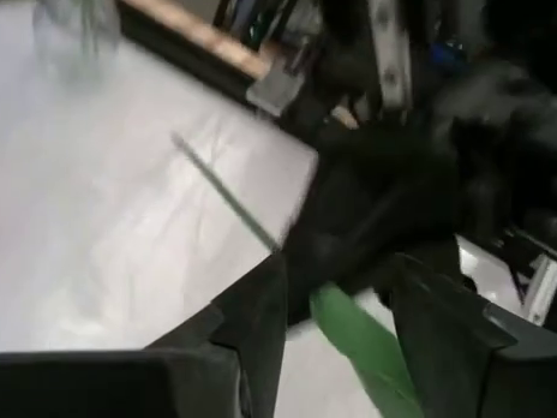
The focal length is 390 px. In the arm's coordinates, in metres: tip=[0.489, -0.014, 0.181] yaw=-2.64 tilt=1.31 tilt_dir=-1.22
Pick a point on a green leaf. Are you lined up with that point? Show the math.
Green leaf: at (361, 347)
Where the gripper would land, going straight down: (309, 306)
Error right in the image: about 0.012 m
Error up in the image: about -0.013 m
Image right, in the arm's axes = (cos(yaw), sin(yaw)) = (cos(-2.64), sin(-2.64)) = (-0.877, -0.481)
Image up, in the arm's axes = (-sin(yaw), cos(yaw)) = (0.481, -0.877)
Move = error right * image right + error up * image up = 0.012 * (-0.877, -0.481) + (-0.013) * (0.481, -0.877) = (-0.017, 0.006) m
Goal = tip + move = (0.489, -0.014) + (-0.017, 0.006) = (0.472, -0.008) m
Distance to move = sqrt((-0.017)^2 + 0.006^2) = 0.018 m
Lined up (within 0.02 m)? 0.018 < 0.02, so yes
